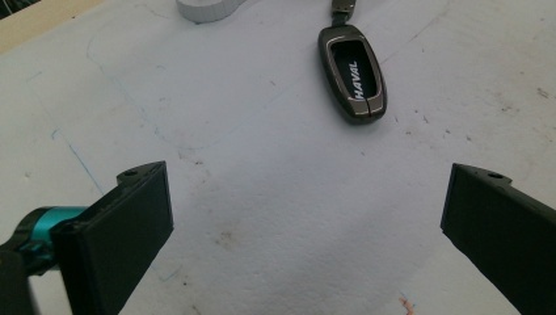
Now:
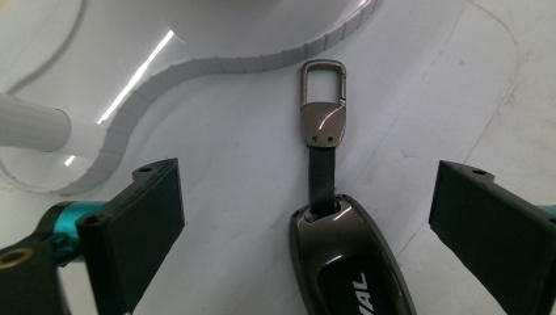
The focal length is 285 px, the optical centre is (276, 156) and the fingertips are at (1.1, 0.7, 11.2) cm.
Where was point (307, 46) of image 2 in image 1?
out of view
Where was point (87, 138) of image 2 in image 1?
out of view
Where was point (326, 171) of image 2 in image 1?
[341, 19]
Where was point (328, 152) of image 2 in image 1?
[344, 14]
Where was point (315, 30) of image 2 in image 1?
out of view
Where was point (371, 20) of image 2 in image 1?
out of view
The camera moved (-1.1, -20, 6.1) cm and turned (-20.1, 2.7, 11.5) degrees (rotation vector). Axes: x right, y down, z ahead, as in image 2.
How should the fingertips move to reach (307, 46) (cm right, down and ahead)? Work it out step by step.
In image 1: out of view, so can't triangulate
Estimated depth ≈ 13.3 cm
Right of the camera = (x − centre x) × depth ÷ focal length = (307 − 276) × 13.3 ÷ 285 = 1.4 cm
Down from the camera = (y − centre y) × depth ÷ focal length = (46 − 156) × 13.3 ÷ 285 = -5.1 cm
Offset = (right, down, depth) − fingertips = (1.4, -5.1, 13.3) − (1.1, 0.7, 11.2) = (0.3, -5.8, 2.1) cm
If I closed now, would that point be between the fingertips? no
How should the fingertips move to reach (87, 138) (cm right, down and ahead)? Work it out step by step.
In image 1: out of view, so can't triangulate
Estimated depth ≈ 13.0 cm
Right of the camera = (x − centre x) × depth ÷ focal length = (87 − 276) × 13.0 ÷ 285 = -8.6 cm
Down from the camera = (y − centre y) × depth ÷ focal length = (138 − 156) × 13.0 ÷ 285 = -0.8 cm
Offset = (right, down, depth) − fingertips = (-8.6, -0.8, 13.0) − (1.1, 0.7, 11.2) = (-9.7, -1.5, 1.8) cm
If I closed now, would that point be between the fingertips? no
